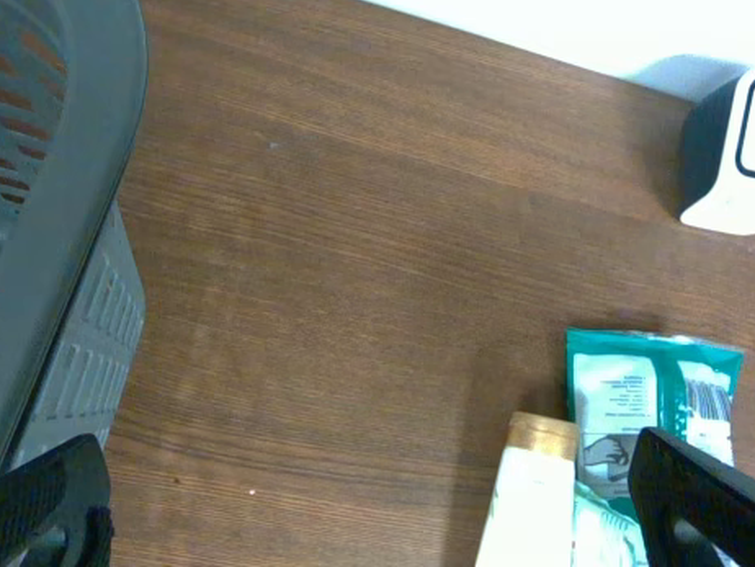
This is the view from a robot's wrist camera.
Input: What left-right shift would put the TCP in line with the printed barcode? Round it. Tell me briefly.
Output: Something like 0.26 meters to the right.
Input: Measure the sideways offset of the light-green pouch at (649,379) from the jaws. Round it. Tell me briefly.
Output: Probably 0.22 meters to the right.
Input: Work out how far the light-green pouch at (649,379) is from the camera's viewpoint. Round it. Answer in a sentence.
Output: The depth is 0.41 meters.
Input: What's the remaining forward stroke to the printed barcode? Round it. Tell me briefly.
Output: About 0.25 meters along the axis.
